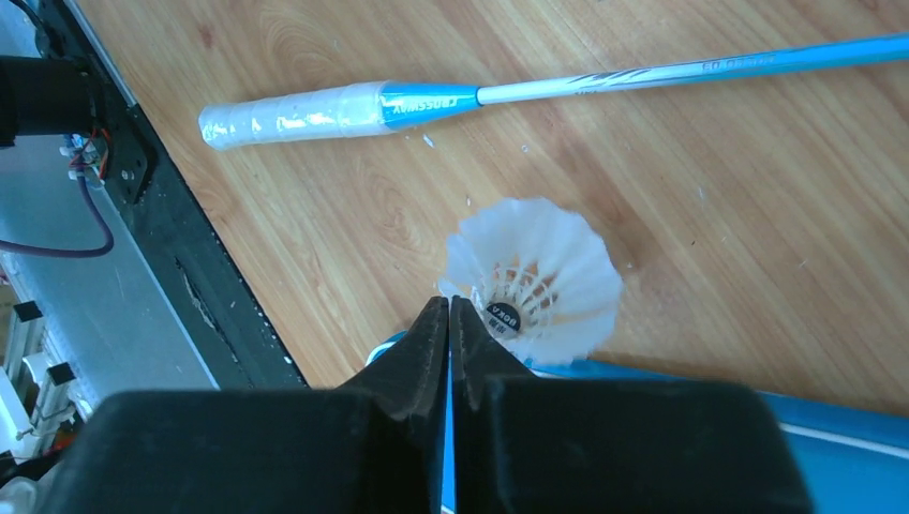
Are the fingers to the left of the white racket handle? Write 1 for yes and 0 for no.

0

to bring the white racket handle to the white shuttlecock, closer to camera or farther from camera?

closer

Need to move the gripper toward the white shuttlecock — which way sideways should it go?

right

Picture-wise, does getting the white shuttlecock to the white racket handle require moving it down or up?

up

